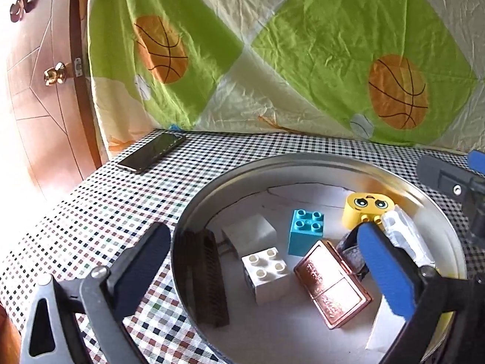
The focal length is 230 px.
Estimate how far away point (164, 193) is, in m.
0.319
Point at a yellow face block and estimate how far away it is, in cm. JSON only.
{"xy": [368, 207], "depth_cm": 23.8}
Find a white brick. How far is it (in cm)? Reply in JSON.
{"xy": [266, 272], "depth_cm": 16.2}
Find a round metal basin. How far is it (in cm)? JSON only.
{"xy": [196, 213], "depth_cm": 22.1}
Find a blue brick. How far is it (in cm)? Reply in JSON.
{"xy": [305, 232], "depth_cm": 20.5}
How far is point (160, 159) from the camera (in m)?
0.414
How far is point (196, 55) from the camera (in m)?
0.428
